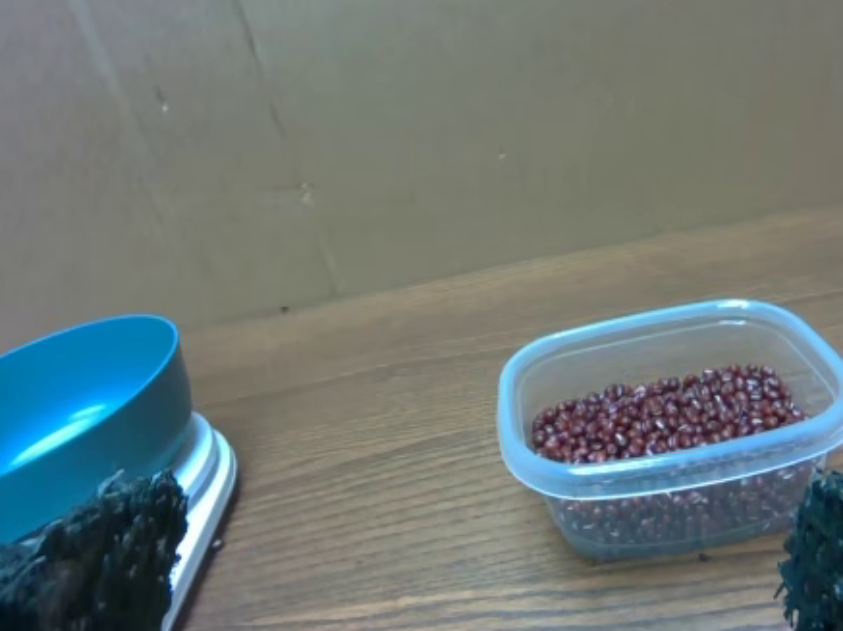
1. From which side should air be blown at the blue bowl at <68, 411> to move it away from the photo's middle, left or right?
A. left
B. right
B
2. Hooking the white scale at <205, 464> and towing it rightward across the picture would take it which way, away from the centre or toward the centre?
A. away from the centre
B. toward the centre
B
3. Imagine wiping the image blank with a sideways stroke beginning at the right border. Does the blue bowl at <68, 411> vanish ahead of the centre point?
A. yes
B. no
B
